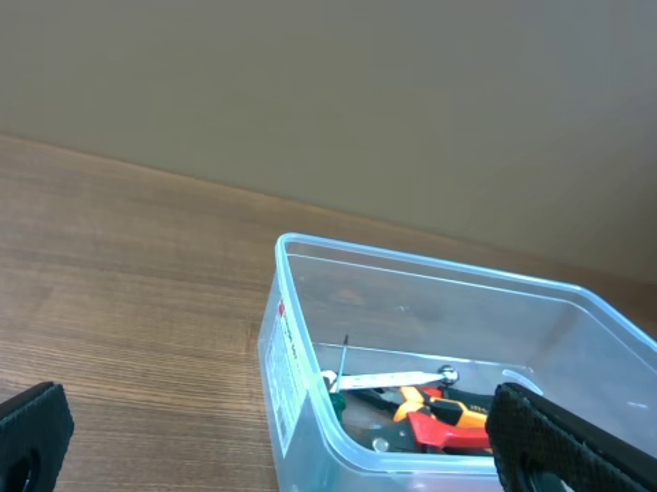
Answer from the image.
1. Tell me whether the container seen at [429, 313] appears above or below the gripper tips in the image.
Above
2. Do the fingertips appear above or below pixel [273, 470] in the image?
Above
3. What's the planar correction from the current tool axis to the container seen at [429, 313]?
Right 5.0 inches / down 5.8 inches
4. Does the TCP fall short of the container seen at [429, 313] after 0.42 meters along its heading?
Nope
